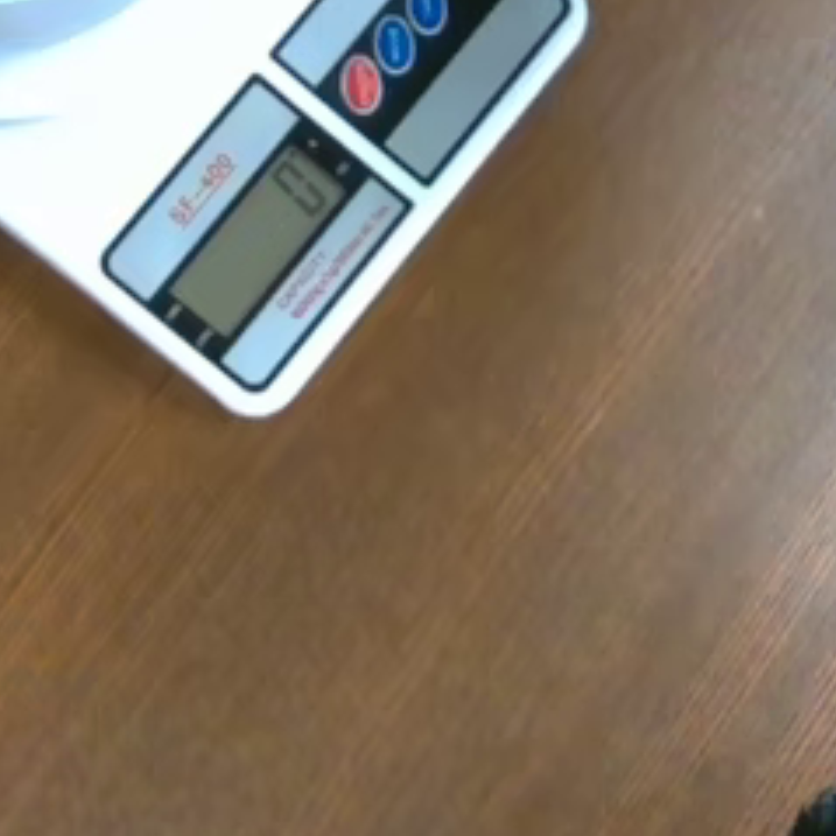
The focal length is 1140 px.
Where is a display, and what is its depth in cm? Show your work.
Position in the image: (285, 211)
Endpoints: (196, 316), (320, 165)
Size in the image = sqrt((320 - 196)^2 + (316 - 165)^2) = 195 px
Real size: about 5.3 cm
Distance = focal length * real size / size in the image = 1140 * 5.3 / 195 = 31.0 cm
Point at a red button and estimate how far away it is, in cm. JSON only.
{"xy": [362, 78], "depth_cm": 30.7}
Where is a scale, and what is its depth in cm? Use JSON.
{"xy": [222, 148], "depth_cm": 30.2}
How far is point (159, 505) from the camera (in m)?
0.31
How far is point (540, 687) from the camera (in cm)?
30.8
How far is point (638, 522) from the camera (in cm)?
31.3
